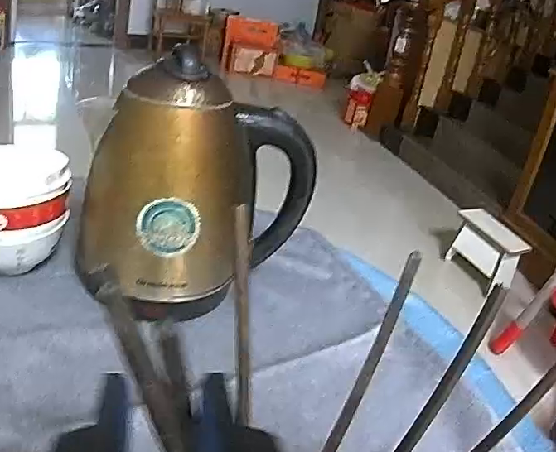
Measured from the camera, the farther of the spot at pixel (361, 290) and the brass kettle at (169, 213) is the spot at pixel (361, 290).
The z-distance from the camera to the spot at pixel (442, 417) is 0.4 meters.
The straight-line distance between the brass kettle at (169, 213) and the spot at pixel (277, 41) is 4.0 meters.
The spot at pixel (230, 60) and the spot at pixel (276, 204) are 2.3 meters apart.
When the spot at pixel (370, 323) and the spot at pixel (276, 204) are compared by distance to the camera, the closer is the spot at pixel (370, 323).
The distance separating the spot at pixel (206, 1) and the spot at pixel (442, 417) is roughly 4.5 meters.
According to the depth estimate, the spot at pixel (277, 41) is 4.1 meters from the camera.
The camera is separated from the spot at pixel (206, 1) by 4.3 meters.
